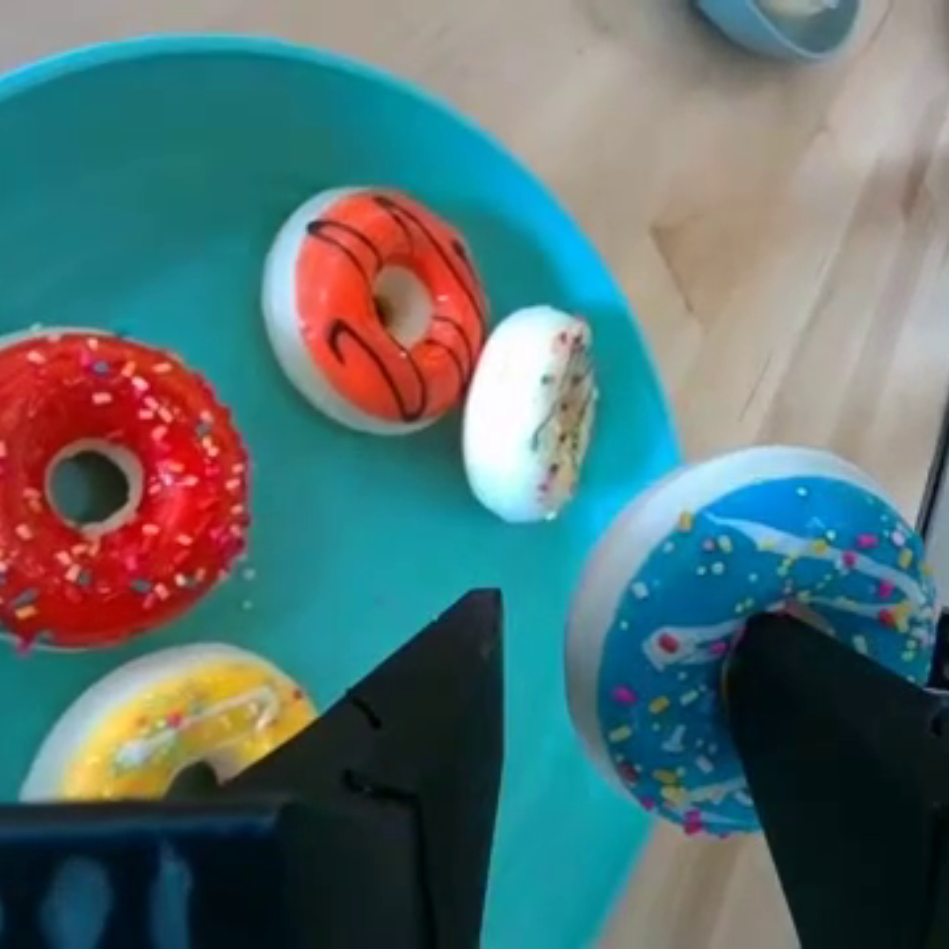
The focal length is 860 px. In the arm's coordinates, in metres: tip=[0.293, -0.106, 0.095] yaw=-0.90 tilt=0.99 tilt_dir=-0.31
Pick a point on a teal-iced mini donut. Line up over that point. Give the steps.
Teal-iced mini donut: pixel (684, 586)
Spot straight below the gripper: (292, 621)
Offset right in the image ≈ -0.012 m (measured in the arm's xy plane; from this camera angle, the point appears right of the landing spot)
Offset up in the image ≈ 0.006 m
Image right, in the arm's axes = (cos(yaw), sin(yaw)) = (cos(-0.90), sin(-0.90)) = (0.622, -0.783)
Image up, in the arm's axes = (-sin(yaw), cos(yaw)) = (0.783, 0.622)
Move = offset right × image right + offset up × image up = -0.012 × (0.622, -0.783) + 0.006 × (0.783, 0.622) = (-0.003, 0.013) m
Goal = tip + move = (0.293, -0.106) + (-0.003, 0.013) = (0.290, -0.093) m
Distance to move = √((-0.003)² + 0.013²) = 0.013 m
Lined up to begin with (within 0.02 m)? 0.013 < 0.02, so yes
